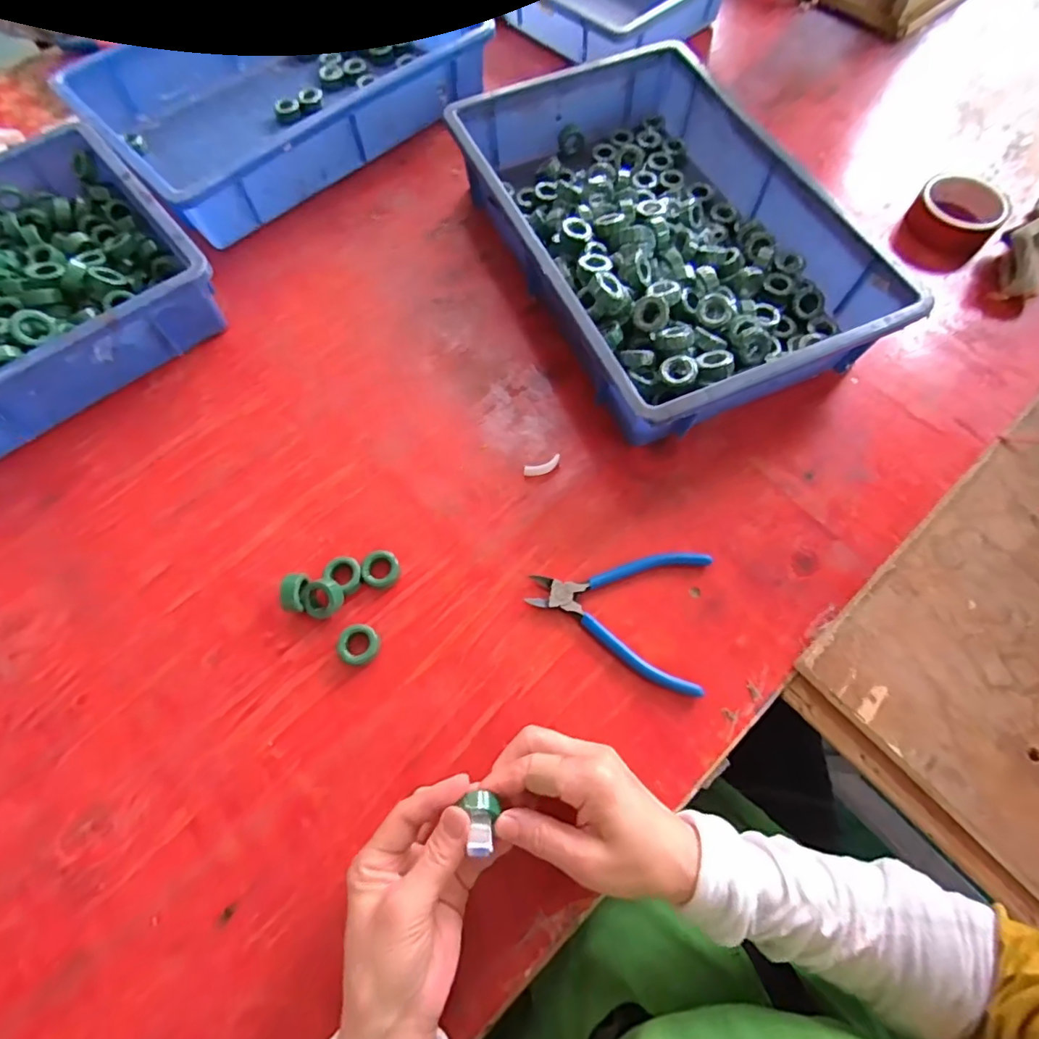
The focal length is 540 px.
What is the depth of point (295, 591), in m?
0.425
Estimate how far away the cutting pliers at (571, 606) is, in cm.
43.6
